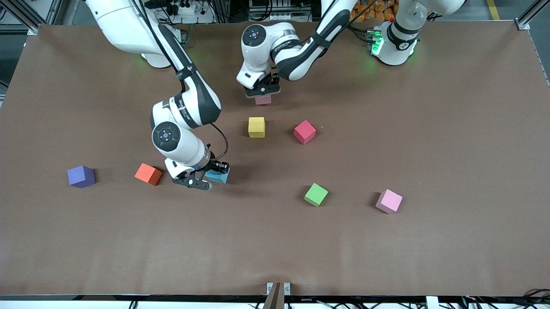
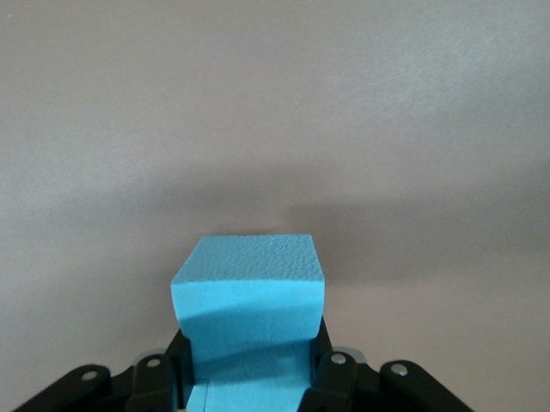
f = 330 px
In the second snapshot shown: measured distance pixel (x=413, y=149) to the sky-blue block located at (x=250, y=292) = 6.4 inches
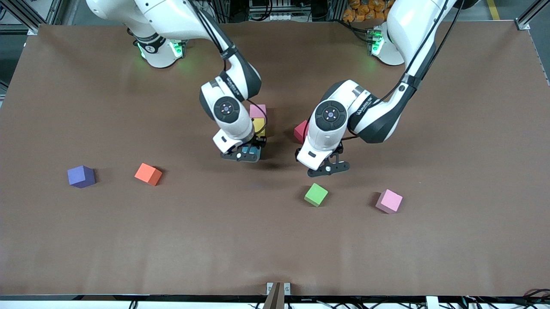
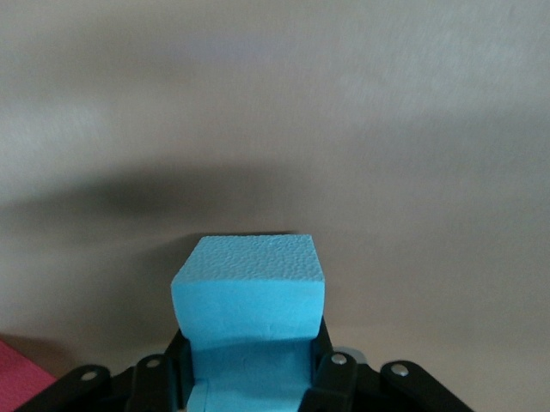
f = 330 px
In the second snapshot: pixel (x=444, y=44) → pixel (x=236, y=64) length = 5.3 inches
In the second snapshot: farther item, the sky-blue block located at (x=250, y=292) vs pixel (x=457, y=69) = pixel (x=457, y=69)
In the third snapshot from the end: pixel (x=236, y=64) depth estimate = 8.8 inches
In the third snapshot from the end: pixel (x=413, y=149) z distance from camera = 8.8 inches
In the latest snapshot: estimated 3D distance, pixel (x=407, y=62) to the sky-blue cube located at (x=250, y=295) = 5.7 inches
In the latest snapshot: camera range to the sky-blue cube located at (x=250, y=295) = 4.8 inches
